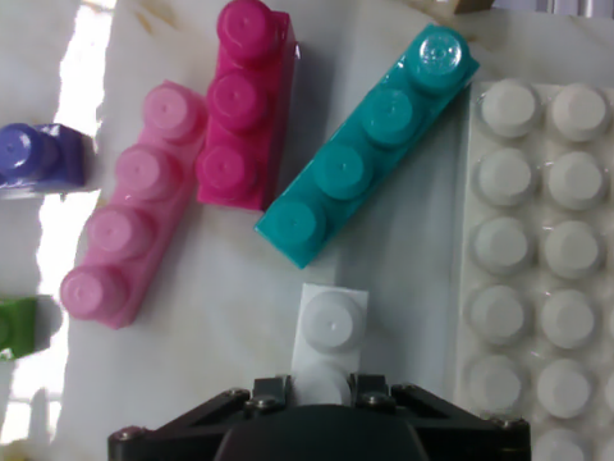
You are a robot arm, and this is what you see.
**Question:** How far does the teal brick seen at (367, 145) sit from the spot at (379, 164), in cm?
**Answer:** 1.1 centimetres

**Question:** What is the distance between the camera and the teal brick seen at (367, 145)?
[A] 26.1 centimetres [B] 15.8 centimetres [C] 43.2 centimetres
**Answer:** [A] 26.1 centimetres

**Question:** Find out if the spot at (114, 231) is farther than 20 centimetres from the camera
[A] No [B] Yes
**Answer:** [B] Yes

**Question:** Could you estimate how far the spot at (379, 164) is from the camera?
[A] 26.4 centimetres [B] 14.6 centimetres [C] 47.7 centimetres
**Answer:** [A] 26.4 centimetres

